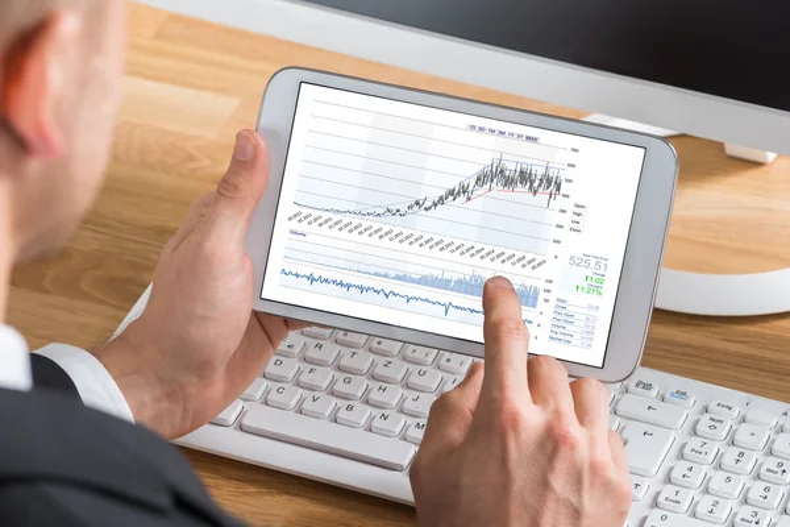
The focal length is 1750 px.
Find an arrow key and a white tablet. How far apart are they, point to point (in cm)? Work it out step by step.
Arrow key: pixel (651, 411), depth ≈ 91.8 cm
White tablet: pixel (460, 219), depth ≈ 91.0 cm
Gap across the image ≈ 14.2 cm
Depth gap = 91.8 − 91.0 = 0.8 cm
Straight-line distance = √(gap across the image² + depth gap²) = √(14.2² + 0.8²) = 14.2 cm
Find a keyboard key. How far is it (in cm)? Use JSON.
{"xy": [328, 438], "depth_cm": 90.3}
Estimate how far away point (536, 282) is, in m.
0.91
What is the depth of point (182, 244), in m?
0.95
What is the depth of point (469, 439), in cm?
83.7
